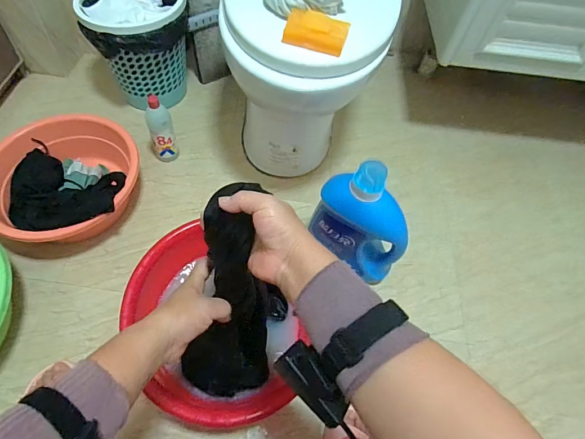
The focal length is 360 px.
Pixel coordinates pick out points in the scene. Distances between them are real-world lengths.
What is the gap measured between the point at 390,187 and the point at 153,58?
0.68 metres

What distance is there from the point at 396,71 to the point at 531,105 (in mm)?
388

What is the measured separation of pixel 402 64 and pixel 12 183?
114.6cm

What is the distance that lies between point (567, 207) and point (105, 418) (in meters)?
1.11

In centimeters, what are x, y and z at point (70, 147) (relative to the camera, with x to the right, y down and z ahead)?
(-57.3, -18.6, 87.8)

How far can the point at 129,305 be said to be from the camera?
65.2cm

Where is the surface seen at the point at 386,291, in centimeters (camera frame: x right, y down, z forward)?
(20.0, 15.3, 82.1)

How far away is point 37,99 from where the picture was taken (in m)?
0.99

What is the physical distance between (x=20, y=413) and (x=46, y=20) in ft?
3.44

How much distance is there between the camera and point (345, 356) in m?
0.30

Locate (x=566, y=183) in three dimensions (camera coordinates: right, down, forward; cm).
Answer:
(71.1, -9.7, 101.5)

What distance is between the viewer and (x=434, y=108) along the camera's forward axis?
113.1 cm

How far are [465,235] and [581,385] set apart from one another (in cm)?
34.5

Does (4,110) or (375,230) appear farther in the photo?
(4,110)

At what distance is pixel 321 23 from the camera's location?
0.56m

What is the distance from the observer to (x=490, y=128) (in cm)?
115.0

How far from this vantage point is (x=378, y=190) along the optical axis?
659mm

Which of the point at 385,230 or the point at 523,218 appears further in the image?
the point at 523,218

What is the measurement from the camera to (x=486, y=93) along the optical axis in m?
1.12

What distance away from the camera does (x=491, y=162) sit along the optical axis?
1.03m

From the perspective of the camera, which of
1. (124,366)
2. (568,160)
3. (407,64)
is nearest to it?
(124,366)

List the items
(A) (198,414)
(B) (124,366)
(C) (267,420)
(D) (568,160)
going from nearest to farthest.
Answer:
1. (B) (124,366)
2. (A) (198,414)
3. (C) (267,420)
4. (D) (568,160)

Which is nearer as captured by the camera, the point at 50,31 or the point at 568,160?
the point at 50,31
